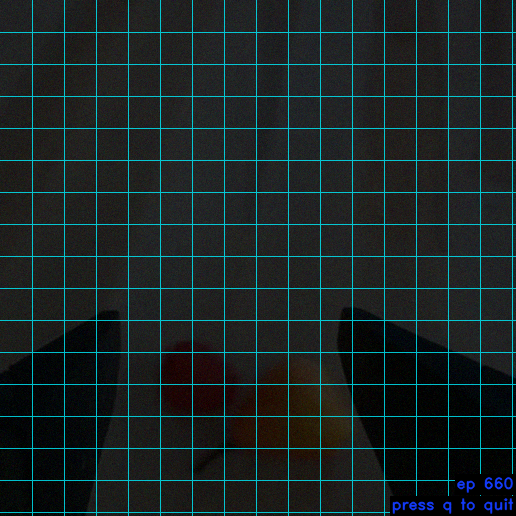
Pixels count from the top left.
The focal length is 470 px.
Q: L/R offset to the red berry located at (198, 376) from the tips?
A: 1.0 cm to the left
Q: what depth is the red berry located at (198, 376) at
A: 14.8 cm
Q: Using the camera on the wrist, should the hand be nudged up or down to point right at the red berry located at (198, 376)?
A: Down
